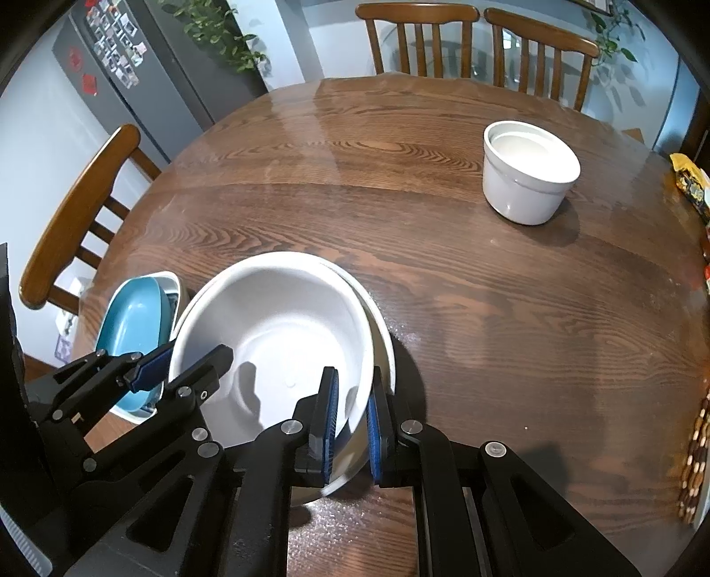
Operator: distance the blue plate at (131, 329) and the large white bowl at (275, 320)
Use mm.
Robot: Around 200 millimeters.
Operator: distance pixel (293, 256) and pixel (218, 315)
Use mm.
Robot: Around 64 millimeters.
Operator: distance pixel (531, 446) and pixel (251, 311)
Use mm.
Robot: Around 206 millimeters.
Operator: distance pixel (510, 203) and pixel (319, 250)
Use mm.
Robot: Around 164 millimeters.
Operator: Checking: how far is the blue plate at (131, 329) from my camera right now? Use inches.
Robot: 8.9 inches or so.
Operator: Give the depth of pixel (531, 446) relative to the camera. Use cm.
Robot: 13.3 centimeters from the camera.
